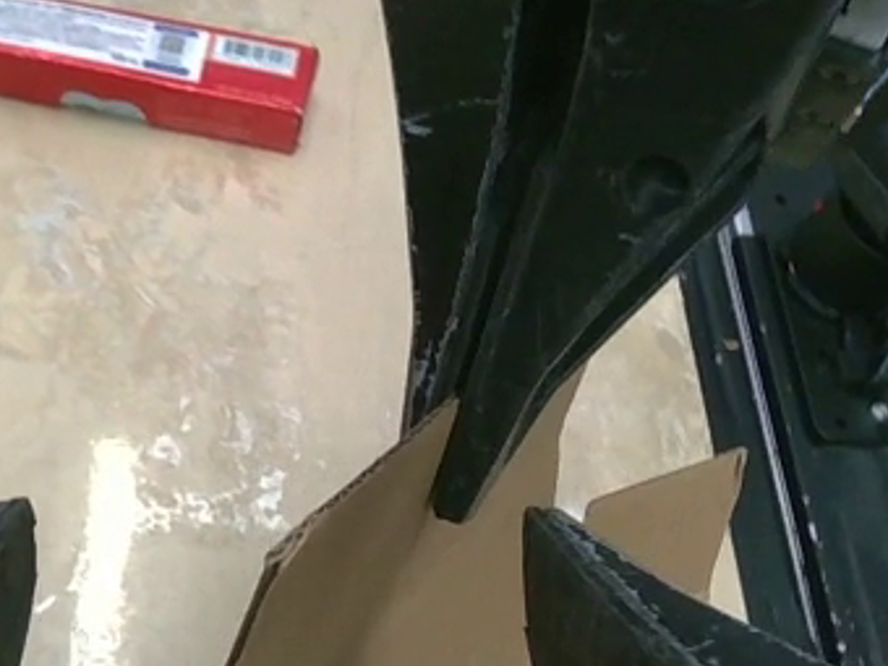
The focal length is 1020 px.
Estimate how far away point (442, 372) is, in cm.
15.8
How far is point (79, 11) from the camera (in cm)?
54.2
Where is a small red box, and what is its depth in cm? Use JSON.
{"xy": [48, 50], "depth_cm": 52.8}
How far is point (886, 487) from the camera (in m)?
0.514
